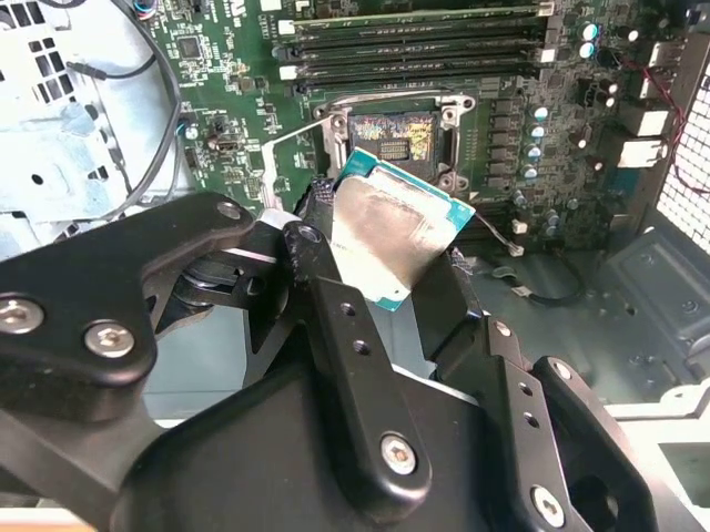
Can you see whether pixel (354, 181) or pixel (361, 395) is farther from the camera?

Pixel (354, 181).

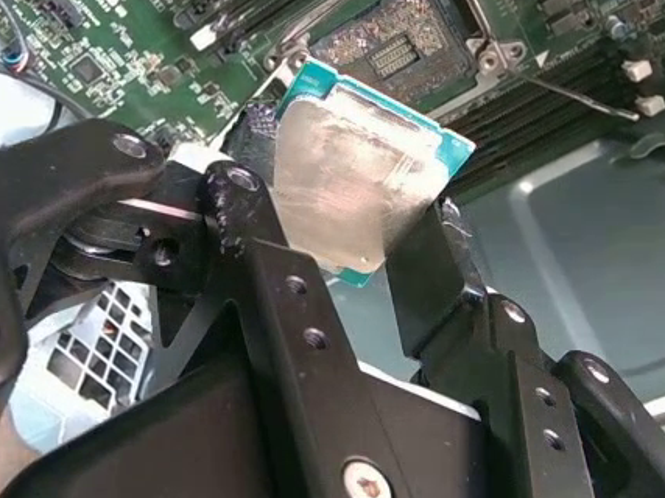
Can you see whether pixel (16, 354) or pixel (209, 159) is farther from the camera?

Pixel (209, 159).

